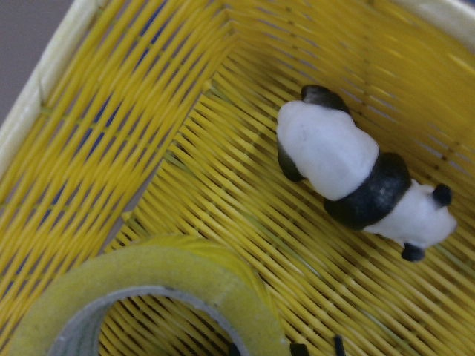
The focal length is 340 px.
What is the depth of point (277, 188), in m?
0.172
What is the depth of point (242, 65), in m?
0.175
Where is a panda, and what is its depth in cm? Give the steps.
Location: (367, 187)
Edge pixels: (279, 110), (438, 242)
Size in the image = sqrt((438 - 279)**2 + (242 - 110)**2) = 207 px
Real size ~ 7.9 cm
Depth = focal length * real size / size in the image = 340 * 7.9 / 207 = 13.0 cm
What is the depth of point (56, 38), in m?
0.132
